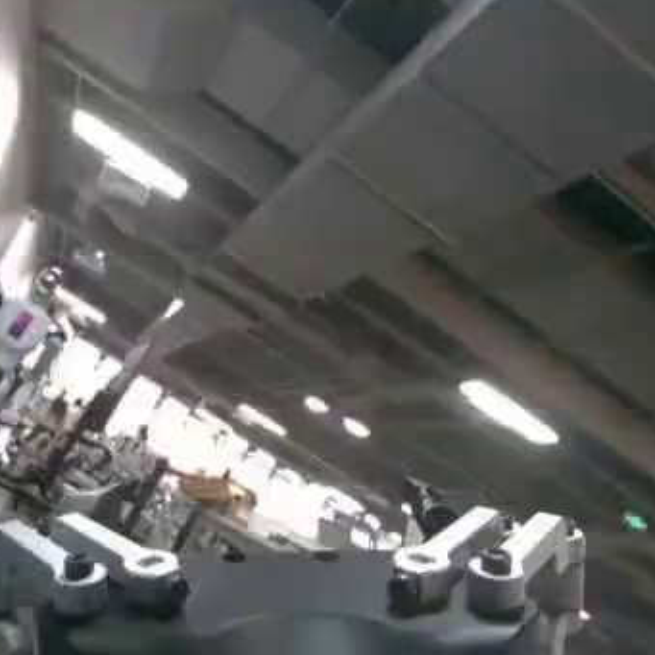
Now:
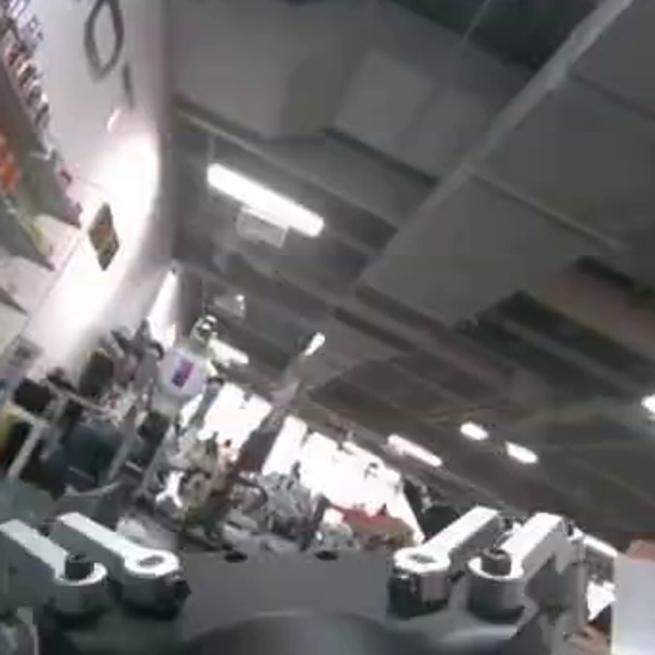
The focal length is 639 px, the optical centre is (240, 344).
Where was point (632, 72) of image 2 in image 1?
[475, 79]
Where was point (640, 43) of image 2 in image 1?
[484, 52]
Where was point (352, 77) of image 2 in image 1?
[226, 41]
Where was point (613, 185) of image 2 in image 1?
[451, 184]
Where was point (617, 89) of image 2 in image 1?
[461, 93]
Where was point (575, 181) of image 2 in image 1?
[419, 176]
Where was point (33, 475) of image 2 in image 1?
out of view
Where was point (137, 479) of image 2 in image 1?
out of view
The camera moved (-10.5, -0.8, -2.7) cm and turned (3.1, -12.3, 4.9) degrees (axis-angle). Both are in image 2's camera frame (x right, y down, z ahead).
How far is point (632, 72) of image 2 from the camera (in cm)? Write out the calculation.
Same point in image 1: (475, 79)
Lens distortion: too large to triangulate
Depth by eye ≈ 269.0 cm
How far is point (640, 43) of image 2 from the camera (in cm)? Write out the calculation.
Same point in image 1: (484, 52)
Lens distortion: too large to triangulate
Depth by eye ≈ 255.8 cm
